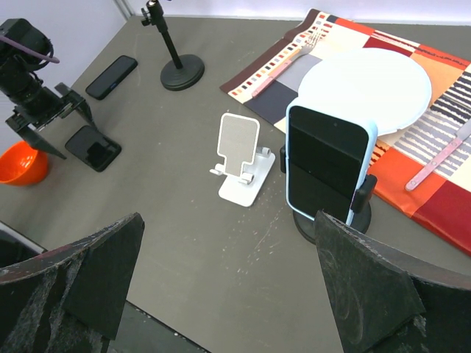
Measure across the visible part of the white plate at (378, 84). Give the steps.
True size ≈ 20.3 cm
Edges: (320, 61), (424, 110)
Size in pixels = √((424 − 320)² + (110 − 61)²) = 115 px
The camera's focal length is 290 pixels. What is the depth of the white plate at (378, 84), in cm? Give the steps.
Distance from the camera = focal length × true size / size in pixels = 290 × 20.3 / 115 = 51.2 cm
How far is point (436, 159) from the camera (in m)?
0.431
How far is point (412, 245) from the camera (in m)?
0.388
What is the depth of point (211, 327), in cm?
40.5
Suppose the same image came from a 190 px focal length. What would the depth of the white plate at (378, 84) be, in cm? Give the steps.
Distance from the camera = focal length × true size / size in pixels = 190 × 20.3 / 115 = 33.5 cm
